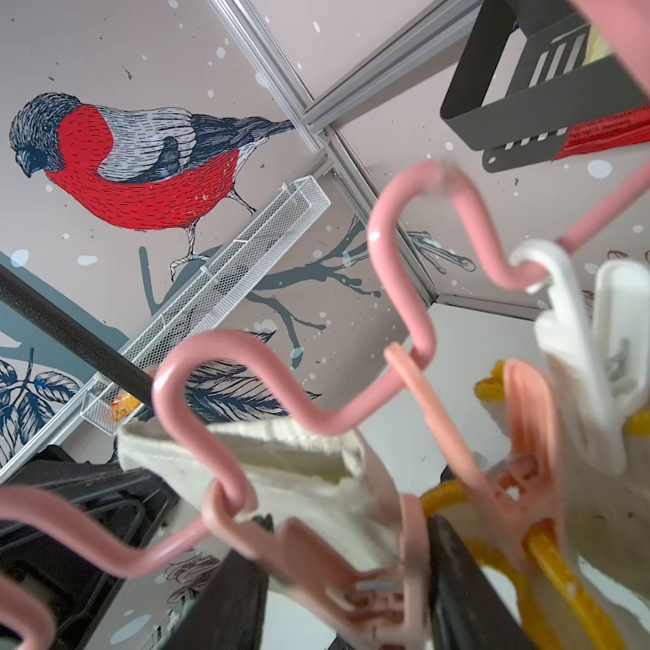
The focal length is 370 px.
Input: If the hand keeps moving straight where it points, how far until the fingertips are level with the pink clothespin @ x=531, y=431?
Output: About 22 millimeters, forward only.
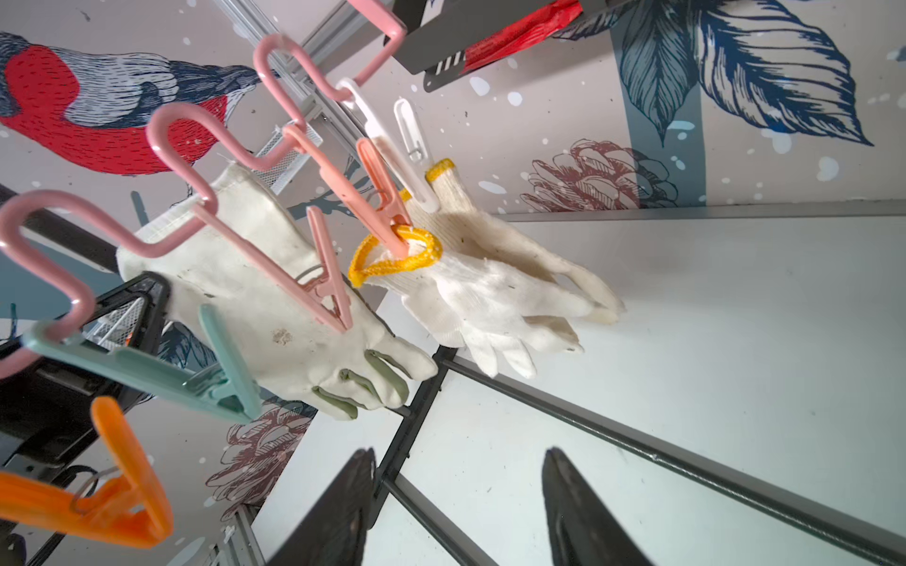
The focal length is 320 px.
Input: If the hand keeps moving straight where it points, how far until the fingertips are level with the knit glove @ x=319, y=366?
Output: About 141 millimeters, forward only.
